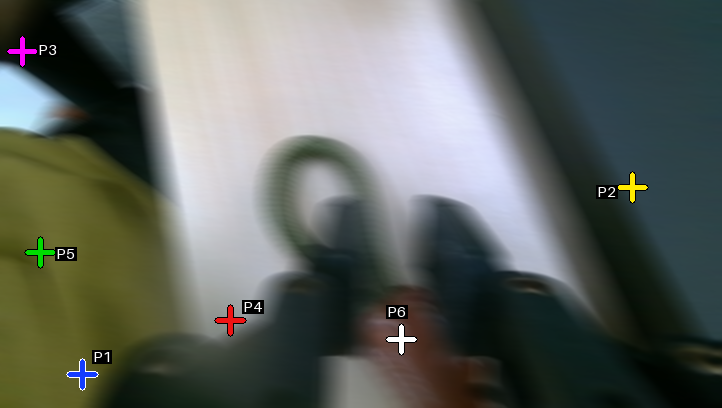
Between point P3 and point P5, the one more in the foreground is point P5.
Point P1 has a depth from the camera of 152 mm.
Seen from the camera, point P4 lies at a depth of 124 mm.
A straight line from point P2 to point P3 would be 420 mm long.
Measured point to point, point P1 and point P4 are 83 mm apart.
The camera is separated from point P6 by 84 mm.
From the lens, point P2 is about 114 mm away.
